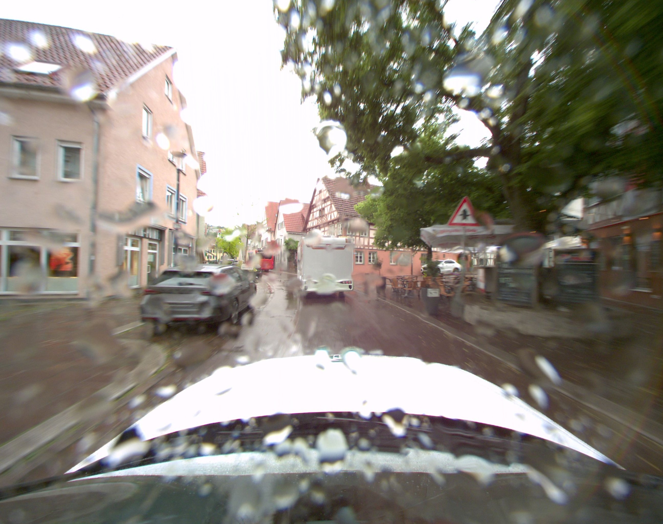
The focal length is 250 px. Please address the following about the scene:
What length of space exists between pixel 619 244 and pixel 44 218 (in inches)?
781

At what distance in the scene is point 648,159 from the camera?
3998 millimetres

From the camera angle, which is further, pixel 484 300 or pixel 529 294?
pixel 484 300

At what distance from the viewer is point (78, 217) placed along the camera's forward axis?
796 cm

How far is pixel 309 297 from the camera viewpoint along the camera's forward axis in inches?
409

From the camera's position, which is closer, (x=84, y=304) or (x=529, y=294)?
(x=529, y=294)

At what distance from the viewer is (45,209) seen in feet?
25.6

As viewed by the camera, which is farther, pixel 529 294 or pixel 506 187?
pixel 506 187

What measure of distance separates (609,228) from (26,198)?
2054 centimetres

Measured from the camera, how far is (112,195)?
851 cm

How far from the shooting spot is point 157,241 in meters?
11.7

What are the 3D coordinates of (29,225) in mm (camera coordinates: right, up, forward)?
(-9529, 1090, 7713)

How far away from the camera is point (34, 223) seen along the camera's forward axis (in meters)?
7.71

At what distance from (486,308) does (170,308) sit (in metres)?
6.73

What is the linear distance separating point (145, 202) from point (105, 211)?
2.74 metres

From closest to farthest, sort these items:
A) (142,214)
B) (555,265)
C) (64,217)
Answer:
(555,265) → (64,217) → (142,214)

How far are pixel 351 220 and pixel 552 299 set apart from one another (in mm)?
18475

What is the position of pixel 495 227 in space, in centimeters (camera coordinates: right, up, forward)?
(460, 94, 718)

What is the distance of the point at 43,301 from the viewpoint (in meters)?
7.74

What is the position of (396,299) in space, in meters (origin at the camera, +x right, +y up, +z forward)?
(2.36, -1.50, 9.77)

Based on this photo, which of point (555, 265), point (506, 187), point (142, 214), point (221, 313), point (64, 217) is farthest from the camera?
point (142, 214)

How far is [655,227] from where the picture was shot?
25.2 ft

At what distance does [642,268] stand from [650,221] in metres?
1.54
